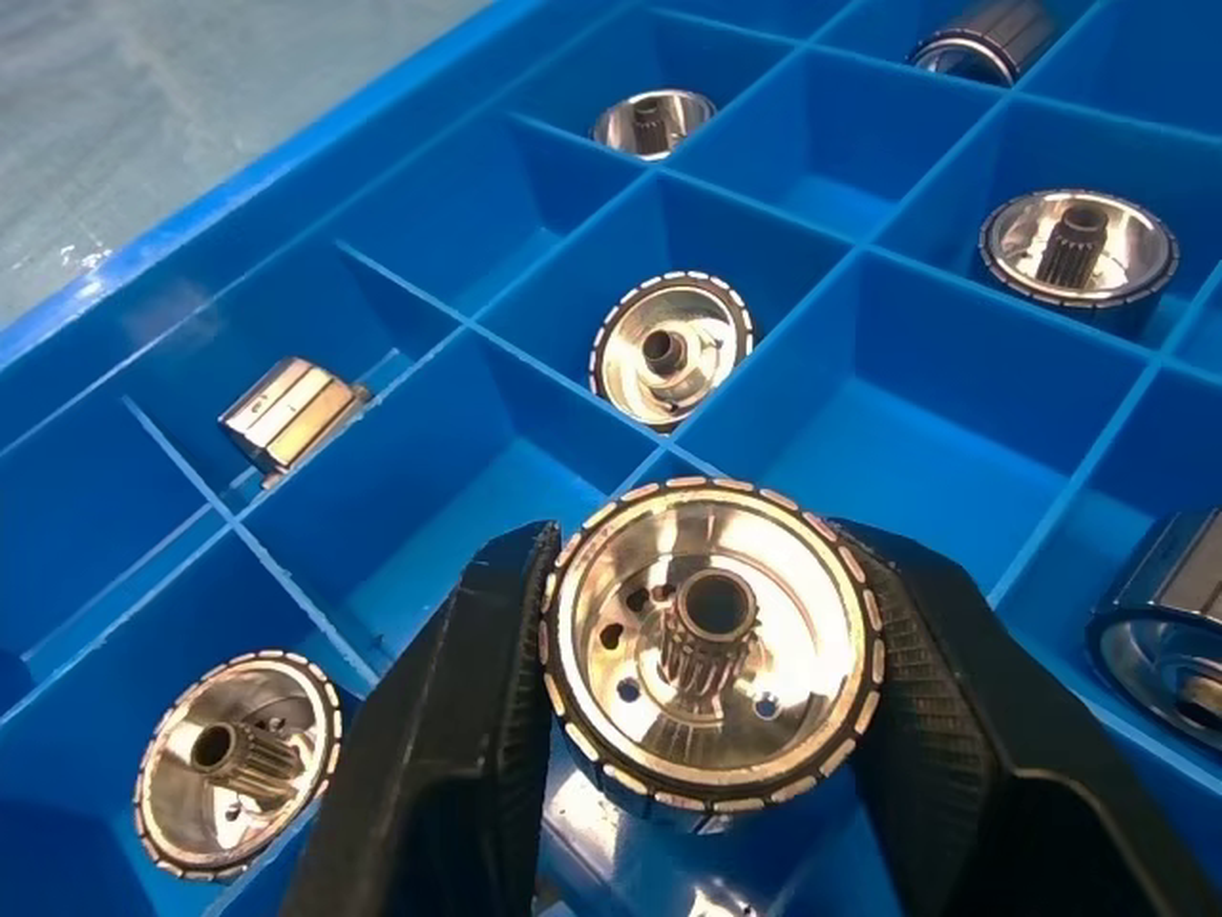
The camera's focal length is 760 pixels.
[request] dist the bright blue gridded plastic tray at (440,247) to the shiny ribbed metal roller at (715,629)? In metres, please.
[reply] 0.143m
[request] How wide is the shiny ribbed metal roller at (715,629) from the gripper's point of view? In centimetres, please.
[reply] 3.6cm
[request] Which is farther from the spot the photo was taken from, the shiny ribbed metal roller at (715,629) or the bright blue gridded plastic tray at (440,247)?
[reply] the bright blue gridded plastic tray
